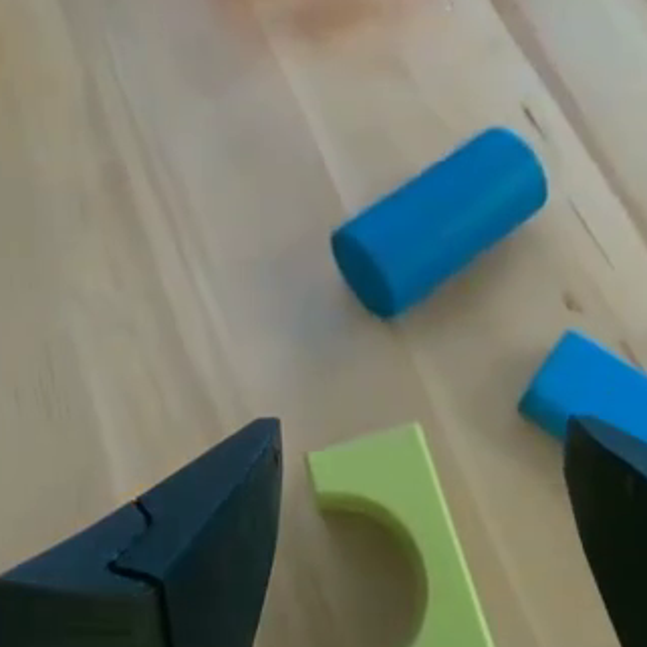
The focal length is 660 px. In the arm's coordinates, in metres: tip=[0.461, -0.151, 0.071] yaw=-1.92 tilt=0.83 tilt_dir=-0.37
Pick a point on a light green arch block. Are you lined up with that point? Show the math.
Light green arch block: at (446, 569)
Spot straight below the gripper: (412, 501)
Offset right in the image ~ 0.006 m
Offset up in the image ~ -0.015 m
Image right, in the arm's axes = (cos(yaw), sin(yaw)) = (cos(-1.92), sin(-1.92)) = (-0.342, -0.940)
Image up, in the arm's axes = (-sin(yaw), cos(yaw)) = (0.940, -0.342)
Move = offset right * image right + offset up * image up = 0.006 * (-0.342, -0.940) + (-0.015) * (0.940, -0.342) = (-0.016, -0.001) m
Target = tip + move = (0.461, -0.151) + (-0.016, -0.001) = (0.445, -0.152) m
Length of the move = sqrt((-0.016)**2 + (-0.001)**2) = 0.016 m
Lined up (within 0.02 m)? 0.016 < 0.02, so yes
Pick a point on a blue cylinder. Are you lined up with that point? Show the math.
Blue cylinder: at (442, 218)
Spot straight below the gripper: (412, 501)
Offset right in the image ~ 0.010 m
Offset up in the image ~ 0.079 m
Image right, in the arm's axes = (cos(yaw), sin(yaw)) = (cos(-1.92), sin(-1.92)) = (-0.342, -0.940)
Image up, in the arm's axes = (-sin(yaw), cos(yaw)) = (0.940, -0.342)
Move = offset right * image right + offset up * image up = 0.010 * (-0.342, -0.940) + 0.079 * (0.940, -0.342) = (0.071, -0.036) m
Target = tip + move = (0.461, -0.151) + (0.071, -0.036) = (0.532, -0.187) m
Length of the move = sqrt(0.071**2 + (-0.036)**2) = 0.080 m
Lined up (within 0.02 m)? 0.080 >= 0.02, so no
